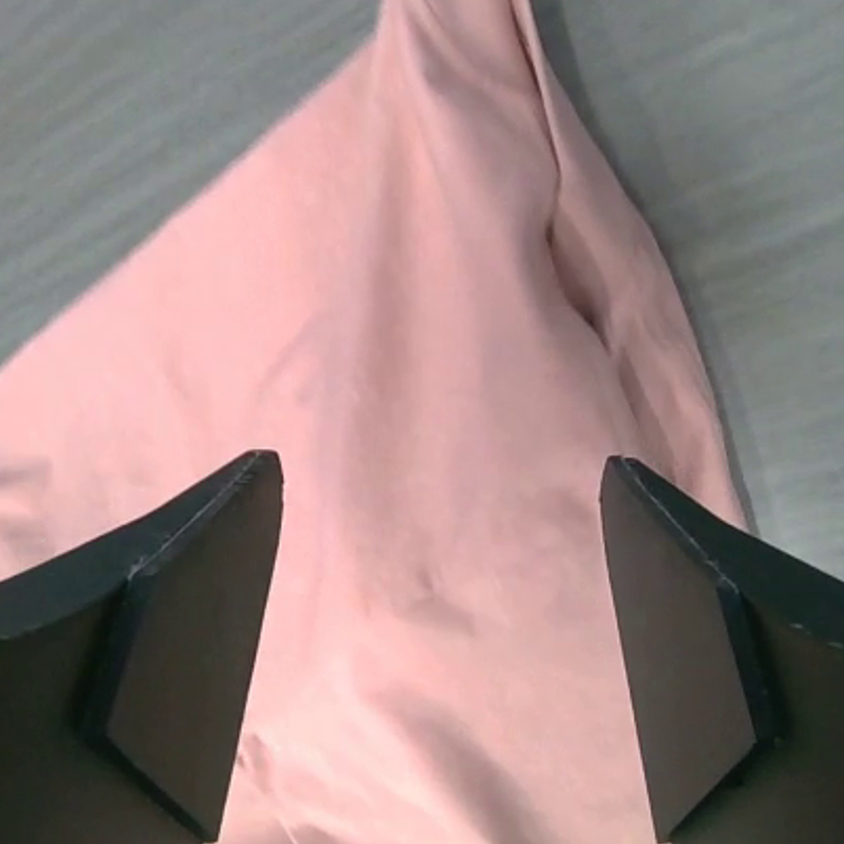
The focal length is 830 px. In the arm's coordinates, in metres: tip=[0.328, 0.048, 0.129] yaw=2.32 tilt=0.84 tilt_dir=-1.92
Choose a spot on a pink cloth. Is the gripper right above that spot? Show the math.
Pink cloth: pixel (418, 299)
Spot straight below the gripper: (576, 400)
Gap right in the image ≈ -0.053 m
Gap up in the image ≈ 0.025 m
Image right, in the arm's axes = (cos(yaw), sin(yaw)) = (cos(2.32), sin(2.32)) = (-0.681, 0.732)
Image up, in the arm's axes = (-sin(yaw), cos(yaw)) = (-0.732, -0.681)
Move = gap right · image right + gap up · image up = -0.053 · (-0.681, 0.732) + 0.025 · (-0.732, -0.681) = (0.018, -0.056) m
New position = tip + move = (0.328, 0.048) + (0.018, -0.056) = (0.346, -0.008) m
Distance to move = √(0.018² + (-0.056)²) = 0.059 m
Lined up (within 0.02 m)? 0.059 ≥ 0.02, so no
